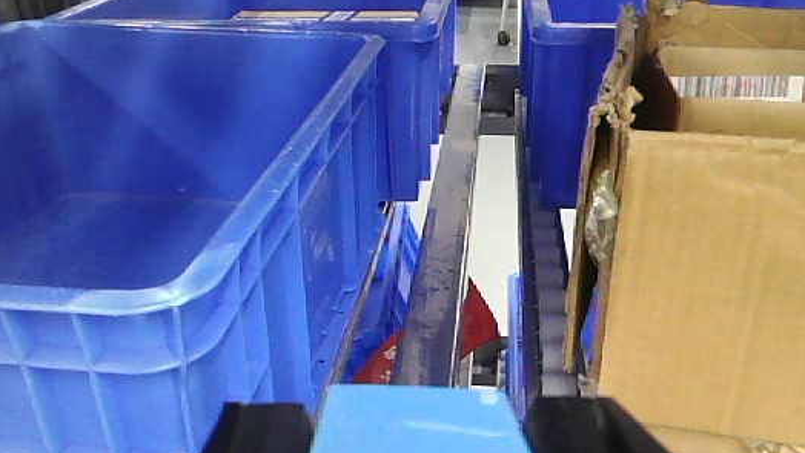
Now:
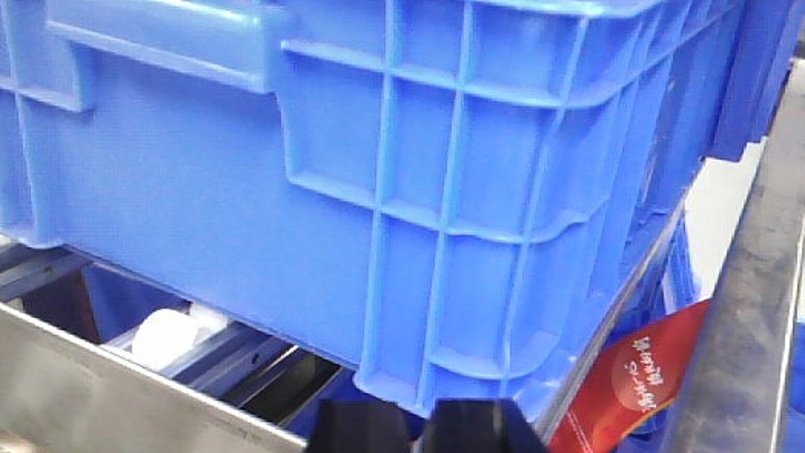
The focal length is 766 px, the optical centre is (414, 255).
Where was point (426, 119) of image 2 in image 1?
[73, 386]
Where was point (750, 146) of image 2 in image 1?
[423, 184]
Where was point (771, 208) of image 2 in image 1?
[437, 259]
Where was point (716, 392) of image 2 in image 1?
out of view
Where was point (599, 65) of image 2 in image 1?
[211, 308]
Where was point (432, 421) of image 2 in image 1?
on the gripper
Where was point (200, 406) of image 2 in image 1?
out of view
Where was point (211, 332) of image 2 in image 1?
out of view
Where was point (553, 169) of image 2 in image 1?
[198, 397]
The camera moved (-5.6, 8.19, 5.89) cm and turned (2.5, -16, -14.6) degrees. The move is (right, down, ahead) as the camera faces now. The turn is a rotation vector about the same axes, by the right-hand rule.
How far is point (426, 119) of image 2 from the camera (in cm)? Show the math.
Match in image 1: (73, 386)
Lens distortion: small
Without the rotation = (73, 386) rotated by (-2.5, 16, 14.6) degrees = (279, 351)
Disparity in y = 351 - 119 = 232 px
Pixels from centre = 351 - 255 = 96 px
Depth = (focal length · move down - pixels from centre · move ahead) / disparity = (766 · 8.19 - 96 · 5.89) / 232 = (6273.54 - 565.44) / 232 = 5708.1 / 232 = 24.6 cm
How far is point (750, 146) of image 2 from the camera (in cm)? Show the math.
Match in image 1: (423, 184)
Lens distortion: small
Without the rotation = (423, 184) rotated by (-2.5, 16, 14.6) degrees = (655, 248)
Disparity in y = 248 - 146 = 102 px
Pixels from centre = 248 - 255 = -7 px
Depth = (focal length · move down - pixels from centre · move ahead) / disparity = (766 · 8.19 - (-7) · 5.89) / 102 = (6273.54 - (-41.23)) / 102 = 6314.77 / 102 = 61.9 cm
